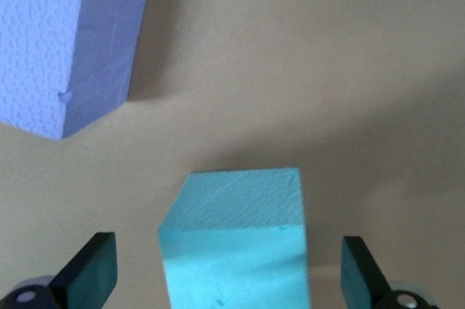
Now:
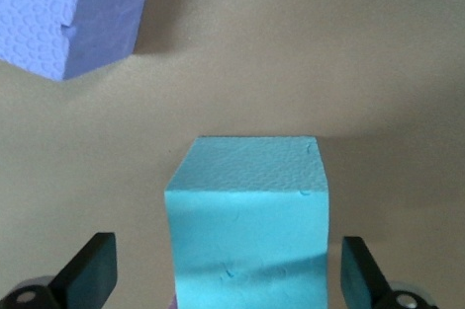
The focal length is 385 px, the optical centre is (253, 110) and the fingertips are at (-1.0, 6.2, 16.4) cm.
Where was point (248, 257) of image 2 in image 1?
[236, 286]
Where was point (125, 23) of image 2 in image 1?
[116, 77]
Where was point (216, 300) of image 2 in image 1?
out of view
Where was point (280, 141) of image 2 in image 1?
[265, 174]
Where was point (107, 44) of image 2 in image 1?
[101, 99]
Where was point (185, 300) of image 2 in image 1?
out of view
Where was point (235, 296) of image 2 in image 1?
out of view
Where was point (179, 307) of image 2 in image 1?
out of view
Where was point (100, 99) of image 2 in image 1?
[99, 143]
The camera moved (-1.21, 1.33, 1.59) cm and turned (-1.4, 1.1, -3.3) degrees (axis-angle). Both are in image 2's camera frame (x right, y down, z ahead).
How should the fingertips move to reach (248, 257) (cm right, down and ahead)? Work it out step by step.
In image 1: (236, 286)
Lens distortion: small
With the camera's turn undone = (236, 286) rotated by (1.4, -1.1, 3.3) degrees = (219, 274)
Parallax in x = 219 − 248 = -29 px
Pixels from centre = 219 − 253 = -34 px
Depth = (focal length × move right − pixels from centre × move ahead) ÷ parallax = (385 × (-1.21) − (-34) × 1.59) ÷ (-29) = (-465.85 − (-54.06)) ÷ (-29) = -411.79 ÷ (-29) = 14.2 cm
Right of the camera = (x − centre x) × depth ÷ focal length = (248 − 253) × 14.2 ÷ 385 = -0.2 cm
Down from the camera = (y − centre y) × depth ÷ focal length = (257 − 110) × 14.2 ÷ 385 = 5.4 cm
From the fingertips = (right, down, depth) − fingertips = (-0.2, 5.4, 14.2) − (-1.0, 6.2, 16.4) = (0.8, -0.8, -2.2) cm
Would closing now pinch that exact spot? yes
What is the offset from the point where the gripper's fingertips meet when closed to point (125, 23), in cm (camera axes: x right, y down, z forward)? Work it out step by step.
In image 1: (116, 77)
Lens distortion: small
With the camera's turn undone = (116, 77) rotated by (1.4, -1.1, 3.3) degrees = (110, 59)
Parallax in y = 59 − 23 = 36 px
Pixels from centre = 59 − 110 = -51 px
Depth = (focal length × move down − pixels from centre × move ahead) ÷ parallax = (385 × 1.33 − (-51) × 1.59) ÷ 36 = (512.05 − (-81.09)) ÷ 36 = 593.14 ÷ 36 = 16.5 cm
Right of the camera = (x − centre x) × depth ÷ focal length = (125 − 253) × 16.5 ÷ 385 = -5.5 cm
Down from the camera = (y − centre y) × depth ÷ focal length = (23 − 110) × 16.5 ÷ 385 = -3.7 cm
From the fingertips = (right, down, depth) − fingertips = (-5.5, -3.7, 16.5) − (-1.0, 6.2, 16.4) = (-4.5, -9.9, 0.1) cm
Would closing now pinch that exact spot? no
